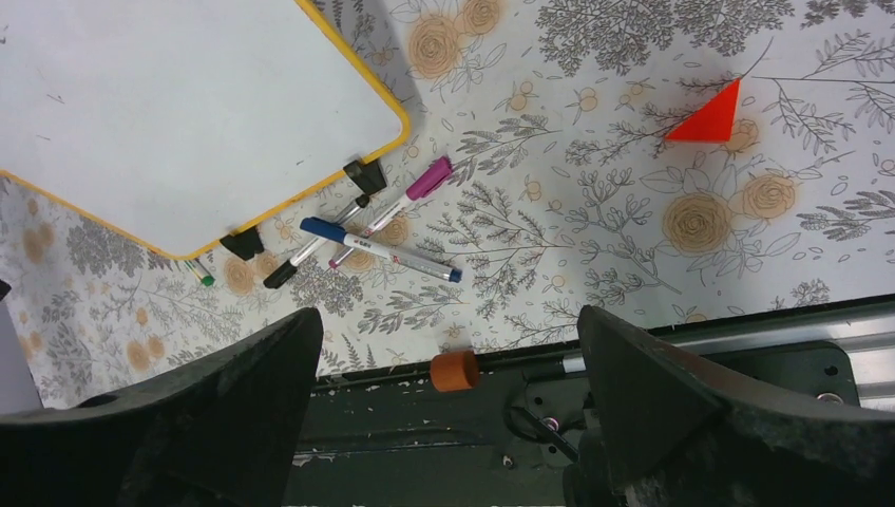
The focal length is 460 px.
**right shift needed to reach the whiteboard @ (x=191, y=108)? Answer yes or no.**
no

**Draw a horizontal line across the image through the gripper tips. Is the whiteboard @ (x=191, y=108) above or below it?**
The whiteboard @ (x=191, y=108) appears above the gripper tips in the image.

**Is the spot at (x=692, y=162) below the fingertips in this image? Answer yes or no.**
No.

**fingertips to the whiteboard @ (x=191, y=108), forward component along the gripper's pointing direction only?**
7.6 in ahead.

